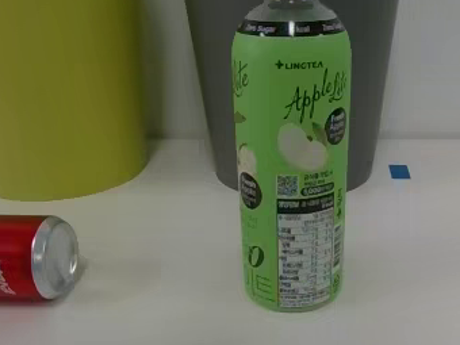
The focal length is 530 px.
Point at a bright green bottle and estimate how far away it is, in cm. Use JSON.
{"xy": [291, 168], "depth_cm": 28.0}
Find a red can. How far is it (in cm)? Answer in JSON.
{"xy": [30, 257], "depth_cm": 31.3}
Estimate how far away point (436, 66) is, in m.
0.585
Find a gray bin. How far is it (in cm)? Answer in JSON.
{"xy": [364, 7], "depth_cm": 40.7}
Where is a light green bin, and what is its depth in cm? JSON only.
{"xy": [58, 46], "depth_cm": 41.2}
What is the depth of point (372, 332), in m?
0.317
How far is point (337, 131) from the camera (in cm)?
28.2
